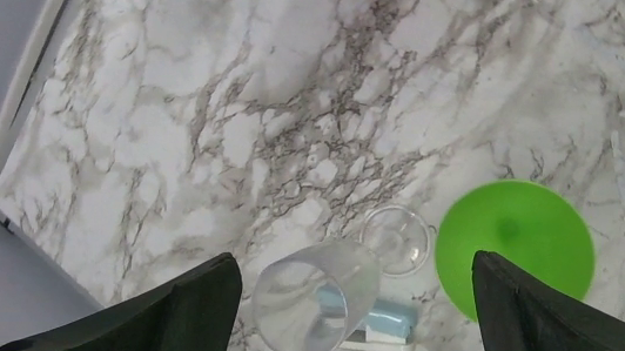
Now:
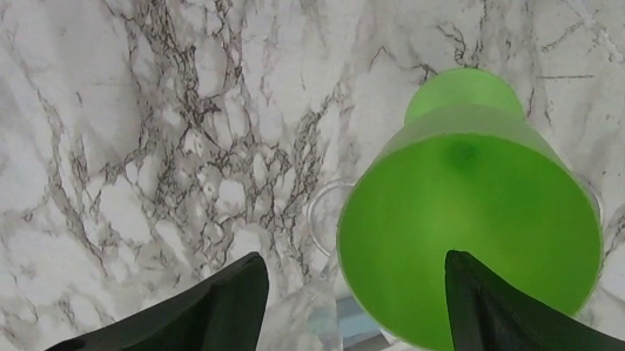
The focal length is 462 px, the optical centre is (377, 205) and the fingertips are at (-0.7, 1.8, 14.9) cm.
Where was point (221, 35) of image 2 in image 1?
[394, 72]
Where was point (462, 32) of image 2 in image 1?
[544, 162]
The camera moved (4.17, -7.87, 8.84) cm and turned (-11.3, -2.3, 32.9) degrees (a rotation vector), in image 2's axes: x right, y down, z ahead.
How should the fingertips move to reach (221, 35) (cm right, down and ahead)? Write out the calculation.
Match in image 1: (394, 72)
Lens distortion: small
With the camera's turn undone = (394, 72) rotated by (11.3, 2.3, -32.9) degrees = (306, -21)
Disparity in x = 306 − 221 = 85 px
Pixels from centre = 306 − 377 = -71 px
Depth = (focal length × move right − pixels from centre × move ahead) ÷ disparity = (462 × 4.17 − (-71) × 8.84) ÷ 85 = (1926.54 − (-627.64)) ÷ 85 = 2554.18 ÷ 85 = 30.0 cm
Right of the camera ≈ -10.3 cm
Down from the camera ≈ -11.2 cm
Offset = (right, down, depth) − fingertips = (-10.3, -11.2, 30.0) − (-0.7, 1.8, 14.9) = (-9.6, -13.0, 15.1) cm
Between the fingers? no
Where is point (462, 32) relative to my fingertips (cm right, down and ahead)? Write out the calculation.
Match in image 1: (544, 162)
Lens distortion: small
With the camera's turn undone = (544, 162) rotated by (11.3, 2.3, -32.9) degrees = (494, -27)
Disparity in y = -27 − 32 = -59 px
Pixels from centre = -27 − 205 = -232 px
Depth = (focal length × move down − pixels from centre × move ahead) ÷ disparity = (462 × (-7.87) − (-232) × 8.84) ÷ (-59) = (-3635.94 − (-2050.88)) ÷ (-59) = -1585.06 ÷ (-59) = 26.9 cm
Right of the camera = (x − centre x) × depth ÷ focal length = (462 − 377) × 26.9 ÷ 462 = 4.9 cm
Down from the camera = (y − centre y) × depth ÷ focal length = (32 − 205) × 26.9 ÷ 462 = -10.1 cm
Offset = (right, down, depth) − fingertips = (4.9, -10.1, 26.9) − (-0.7, 1.8, 14.9) = (5.6, -11.9, 12.0) cm
Between the fingers? no
